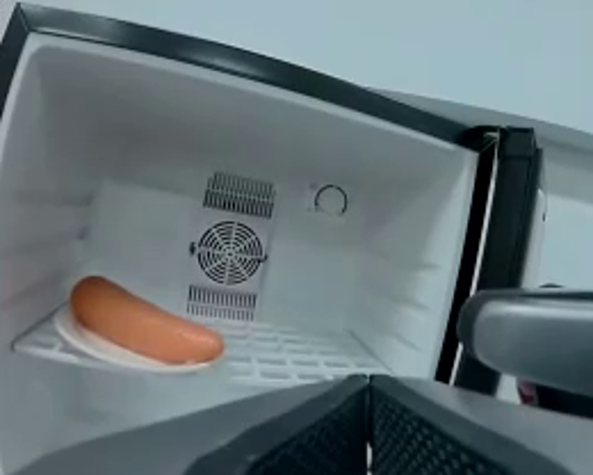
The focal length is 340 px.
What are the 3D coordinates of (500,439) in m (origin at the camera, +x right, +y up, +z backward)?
(0.043, -0.046, -0.062)

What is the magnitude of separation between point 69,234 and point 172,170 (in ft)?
0.47

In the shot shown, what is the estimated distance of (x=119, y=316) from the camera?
304mm

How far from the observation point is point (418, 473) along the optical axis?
7.9cm

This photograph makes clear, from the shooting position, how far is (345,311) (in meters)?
0.49

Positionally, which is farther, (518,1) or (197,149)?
(518,1)

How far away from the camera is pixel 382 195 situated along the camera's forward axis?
0.44 m

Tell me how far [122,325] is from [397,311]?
273 mm

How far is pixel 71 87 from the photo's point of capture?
0.26 meters

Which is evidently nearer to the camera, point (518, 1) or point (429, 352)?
point (429, 352)

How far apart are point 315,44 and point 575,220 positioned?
906 millimetres

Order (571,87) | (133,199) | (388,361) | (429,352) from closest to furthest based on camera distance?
(429,352) < (388,361) < (133,199) < (571,87)

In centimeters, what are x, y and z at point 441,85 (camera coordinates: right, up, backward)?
(37.3, 40.1, -79.5)

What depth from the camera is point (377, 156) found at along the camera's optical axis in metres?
0.33

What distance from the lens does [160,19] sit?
112.9cm

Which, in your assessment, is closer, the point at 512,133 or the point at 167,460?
the point at 167,460

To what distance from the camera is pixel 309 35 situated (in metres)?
0.94

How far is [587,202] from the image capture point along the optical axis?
0.72 meters

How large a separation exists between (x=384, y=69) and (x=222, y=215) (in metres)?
0.68

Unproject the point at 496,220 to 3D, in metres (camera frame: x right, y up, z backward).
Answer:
(0.169, 0.013, -0.262)

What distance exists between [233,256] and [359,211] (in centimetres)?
18.4

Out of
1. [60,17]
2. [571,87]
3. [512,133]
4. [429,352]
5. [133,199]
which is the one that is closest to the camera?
[60,17]

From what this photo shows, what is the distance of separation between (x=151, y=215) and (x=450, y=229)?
0.35m
